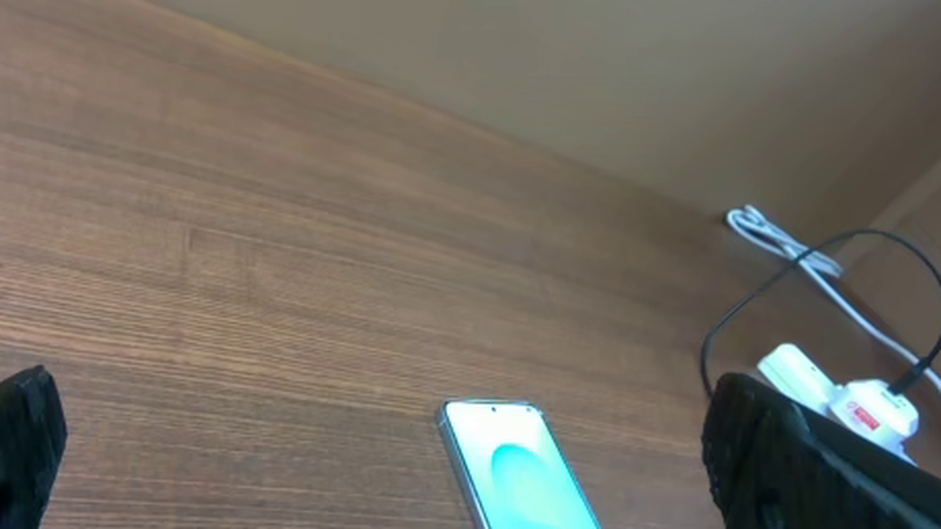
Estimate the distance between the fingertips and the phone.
Around 26.8 centimeters.
